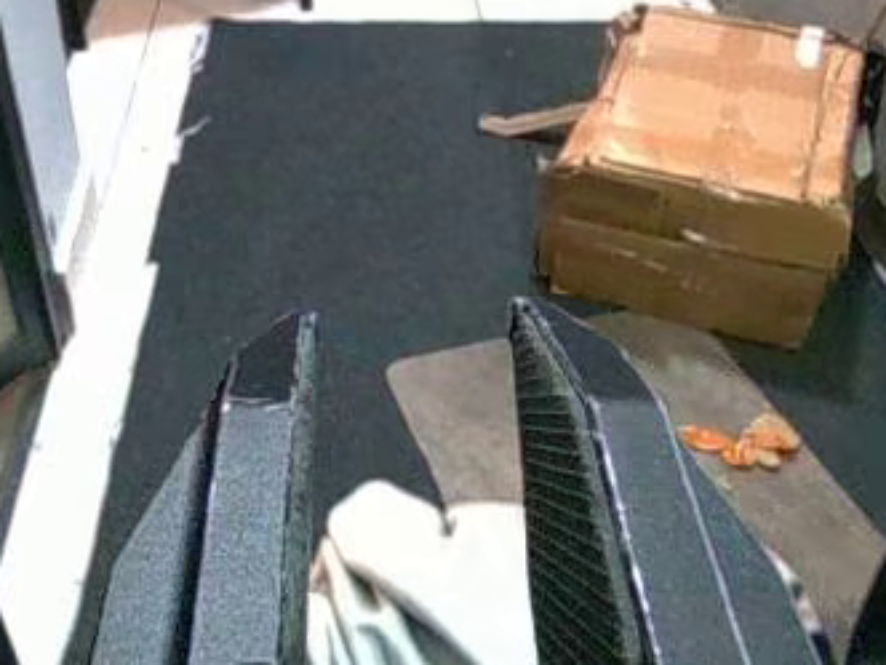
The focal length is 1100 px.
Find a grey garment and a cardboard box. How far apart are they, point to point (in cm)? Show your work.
Grey garment: pixel (430, 663), depth ≈ 36.1 cm
Cardboard box: pixel (708, 169), depth ≈ 109.4 cm
Gap in the image plane ≈ 42.2 cm
Depth gap = 109.4 − 36.1 = 73.3 cm
Total distance = √(gap in the image plane² + depth gap²) = √(42.2² + 73.3²) = 84.6 cm
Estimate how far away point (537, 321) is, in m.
0.105
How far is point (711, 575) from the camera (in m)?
0.072
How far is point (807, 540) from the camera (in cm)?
96.8
